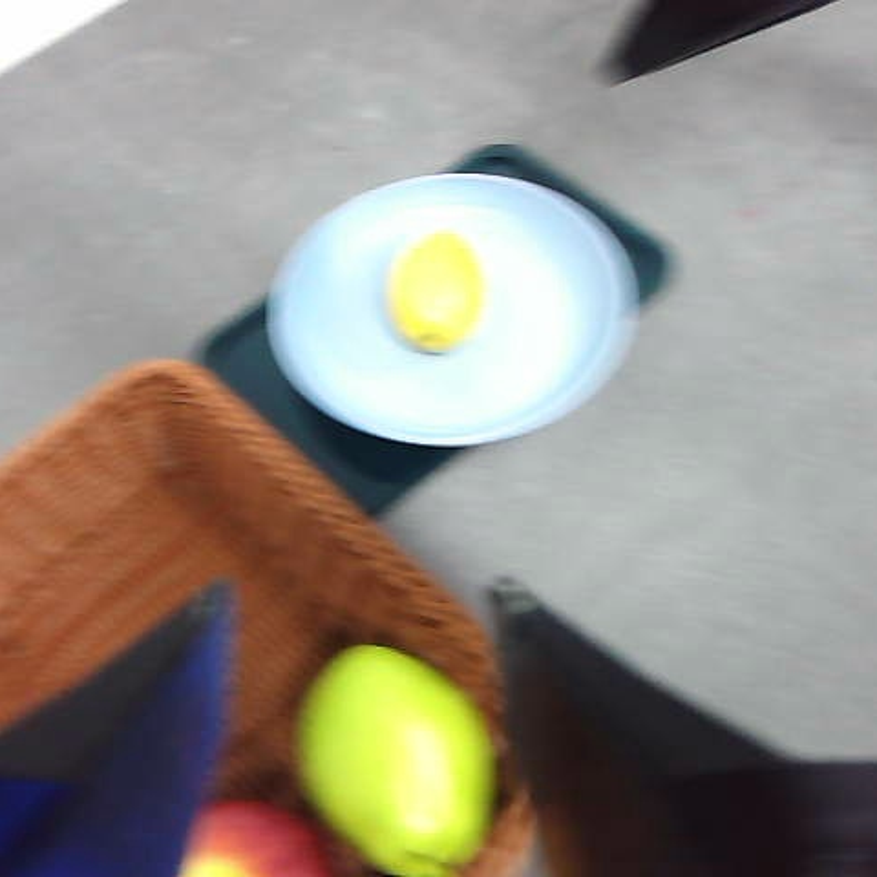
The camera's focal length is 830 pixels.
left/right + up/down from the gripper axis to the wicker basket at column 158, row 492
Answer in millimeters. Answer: 114 to the left and 119 down
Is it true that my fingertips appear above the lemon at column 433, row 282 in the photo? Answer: no
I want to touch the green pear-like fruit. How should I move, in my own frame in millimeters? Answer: 13 to the right, 147 down and 132 forward
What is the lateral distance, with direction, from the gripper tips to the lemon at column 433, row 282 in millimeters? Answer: 40 to the right
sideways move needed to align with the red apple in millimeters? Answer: 43 to the left
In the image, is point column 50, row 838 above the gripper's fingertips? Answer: no
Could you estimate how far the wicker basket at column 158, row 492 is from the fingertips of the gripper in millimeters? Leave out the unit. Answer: 353
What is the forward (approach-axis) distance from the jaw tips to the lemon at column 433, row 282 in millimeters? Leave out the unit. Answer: 349
